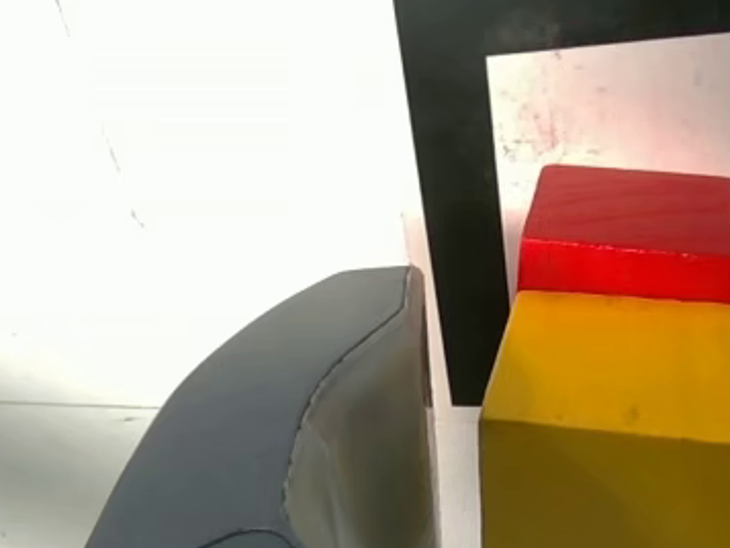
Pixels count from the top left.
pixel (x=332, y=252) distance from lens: 20.1 cm.
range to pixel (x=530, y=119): 17.2 cm.
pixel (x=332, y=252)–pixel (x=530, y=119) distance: 5.9 cm.
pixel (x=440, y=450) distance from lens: 21.9 cm.
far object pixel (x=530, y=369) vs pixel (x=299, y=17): Pixel (x=299, y=17).
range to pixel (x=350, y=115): 18.4 cm.
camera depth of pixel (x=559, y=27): 16.2 cm.
